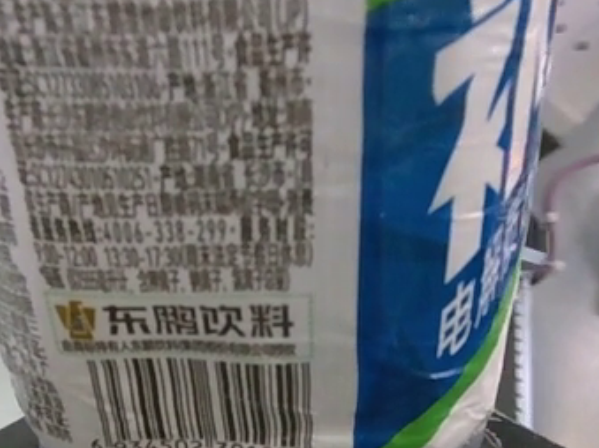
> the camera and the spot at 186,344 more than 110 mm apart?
no
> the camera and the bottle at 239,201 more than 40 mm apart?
yes
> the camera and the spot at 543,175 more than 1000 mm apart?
no
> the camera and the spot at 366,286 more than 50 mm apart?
yes
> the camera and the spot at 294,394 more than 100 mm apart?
no
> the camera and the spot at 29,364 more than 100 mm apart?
no
